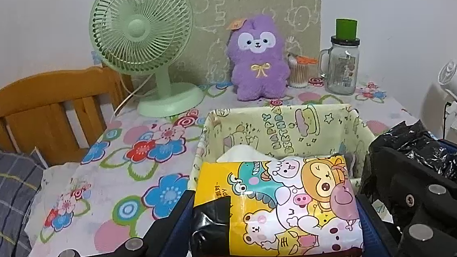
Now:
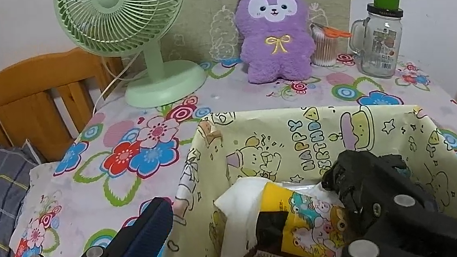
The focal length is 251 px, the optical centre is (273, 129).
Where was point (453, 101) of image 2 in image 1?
[404, 110]
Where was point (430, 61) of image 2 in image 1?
[393, 80]
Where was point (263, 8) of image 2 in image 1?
[249, 42]
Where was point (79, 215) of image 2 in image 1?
[108, 189]
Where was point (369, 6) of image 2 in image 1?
[332, 38]
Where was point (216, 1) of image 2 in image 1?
[212, 35]
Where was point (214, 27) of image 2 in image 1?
[210, 56]
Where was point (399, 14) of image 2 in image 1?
[356, 43]
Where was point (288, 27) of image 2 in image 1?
[268, 57]
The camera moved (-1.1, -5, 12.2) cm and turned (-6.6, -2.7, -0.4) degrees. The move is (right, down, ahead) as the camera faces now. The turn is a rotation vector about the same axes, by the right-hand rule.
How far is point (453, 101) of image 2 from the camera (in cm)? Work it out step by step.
In image 1: (404, 110)
Lens distortion: too large to triangulate
Depth by eye ≈ 38.8 cm
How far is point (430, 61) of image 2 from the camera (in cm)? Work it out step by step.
In image 1: (393, 80)
Lens distortion: too large to triangulate
Depth by eye ≈ 59.5 cm
